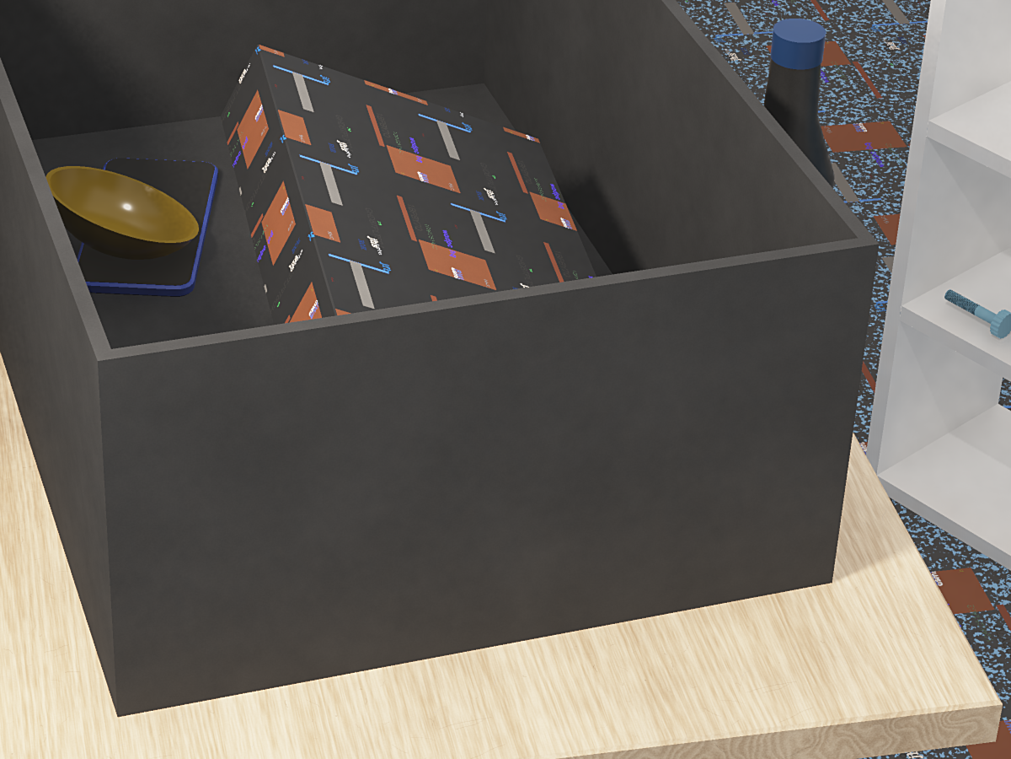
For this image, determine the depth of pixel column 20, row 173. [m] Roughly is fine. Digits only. 1.4
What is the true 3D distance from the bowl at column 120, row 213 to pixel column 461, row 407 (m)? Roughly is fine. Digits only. 0.5
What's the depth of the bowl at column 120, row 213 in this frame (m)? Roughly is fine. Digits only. 1.7
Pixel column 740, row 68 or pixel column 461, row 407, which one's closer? pixel column 461, row 407
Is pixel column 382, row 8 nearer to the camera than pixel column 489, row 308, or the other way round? pixel column 489, row 308
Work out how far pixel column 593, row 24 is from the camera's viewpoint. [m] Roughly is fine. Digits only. 1.7
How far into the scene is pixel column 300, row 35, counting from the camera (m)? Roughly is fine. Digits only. 1.9
